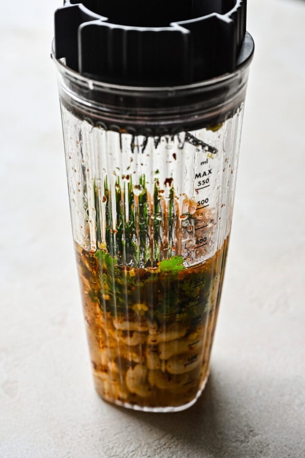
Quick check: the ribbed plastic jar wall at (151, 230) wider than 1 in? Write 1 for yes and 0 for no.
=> 1
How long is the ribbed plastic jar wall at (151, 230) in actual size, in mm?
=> It comes to about 160 mm.
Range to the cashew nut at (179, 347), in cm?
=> About 51.0 cm from the camera.
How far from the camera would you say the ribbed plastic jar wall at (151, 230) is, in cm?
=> Roughly 47.2 cm.
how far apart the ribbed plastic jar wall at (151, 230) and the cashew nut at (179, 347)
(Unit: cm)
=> The distance is about 7.5 cm.
